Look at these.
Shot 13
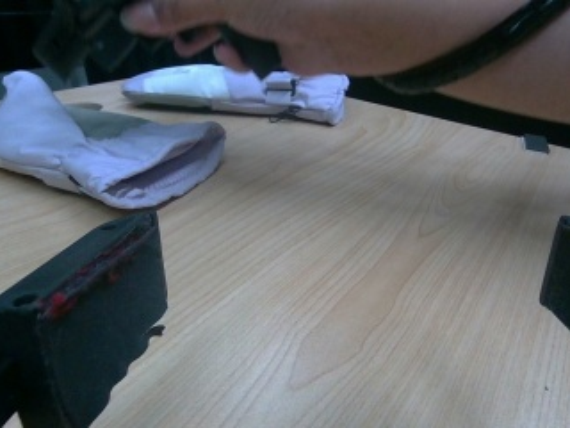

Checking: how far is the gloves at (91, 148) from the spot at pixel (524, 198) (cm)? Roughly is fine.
31 centimetres
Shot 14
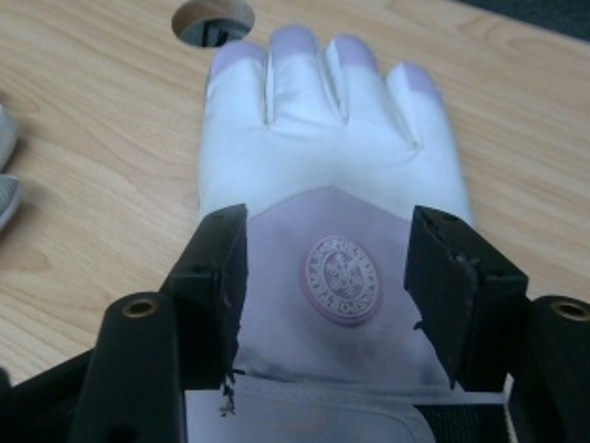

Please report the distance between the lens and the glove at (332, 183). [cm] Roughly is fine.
15 centimetres
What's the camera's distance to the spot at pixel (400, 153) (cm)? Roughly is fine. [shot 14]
16 centimetres
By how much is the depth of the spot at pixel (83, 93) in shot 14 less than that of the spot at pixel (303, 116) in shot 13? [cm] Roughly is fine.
19 centimetres
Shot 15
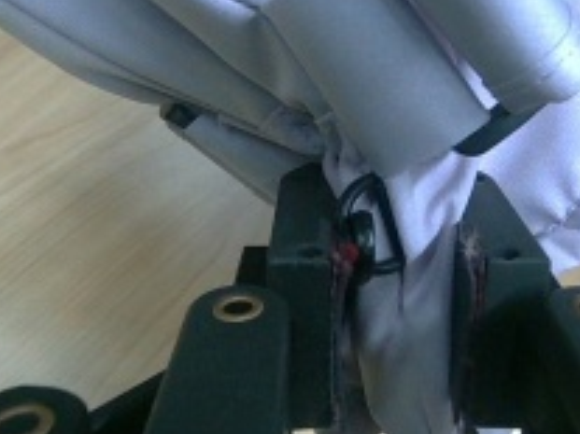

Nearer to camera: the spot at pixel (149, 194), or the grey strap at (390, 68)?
the grey strap at (390, 68)
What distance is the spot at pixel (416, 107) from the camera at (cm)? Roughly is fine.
8 centimetres
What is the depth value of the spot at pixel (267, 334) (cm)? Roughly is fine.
7 centimetres
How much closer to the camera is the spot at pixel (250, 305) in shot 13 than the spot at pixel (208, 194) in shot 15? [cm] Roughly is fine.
8 centimetres
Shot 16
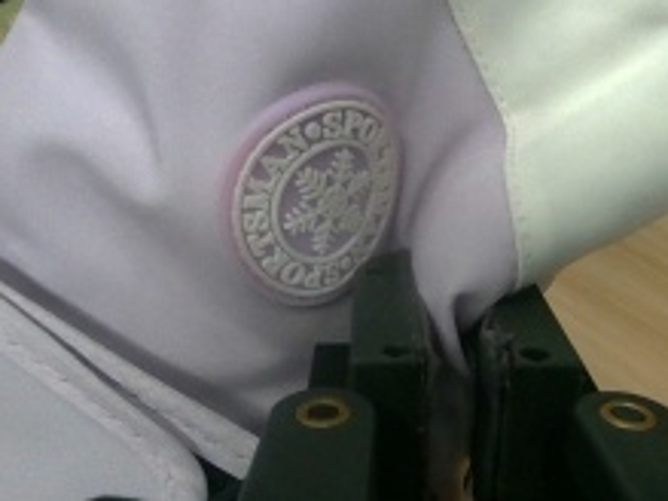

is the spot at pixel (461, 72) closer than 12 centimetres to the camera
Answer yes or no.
yes
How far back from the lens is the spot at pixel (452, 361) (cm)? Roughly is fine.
9 centimetres
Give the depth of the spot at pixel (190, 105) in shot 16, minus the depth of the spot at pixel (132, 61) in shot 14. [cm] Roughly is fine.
-14 centimetres
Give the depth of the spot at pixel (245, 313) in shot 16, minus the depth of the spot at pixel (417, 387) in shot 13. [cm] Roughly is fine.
-5 centimetres
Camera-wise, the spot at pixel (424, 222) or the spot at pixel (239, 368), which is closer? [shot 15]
the spot at pixel (239, 368)
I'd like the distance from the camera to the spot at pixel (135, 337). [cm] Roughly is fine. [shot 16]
10 centimetres
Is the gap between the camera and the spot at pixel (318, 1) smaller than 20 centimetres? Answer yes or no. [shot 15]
yes
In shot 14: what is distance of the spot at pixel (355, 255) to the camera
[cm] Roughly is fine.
14 centimetres
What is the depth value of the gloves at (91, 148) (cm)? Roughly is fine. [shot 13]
27 centimetres
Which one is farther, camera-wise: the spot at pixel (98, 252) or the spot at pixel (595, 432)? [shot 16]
the spot at pixel (98, 252)
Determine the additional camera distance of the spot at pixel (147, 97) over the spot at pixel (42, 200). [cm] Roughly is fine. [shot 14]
3 centimetres
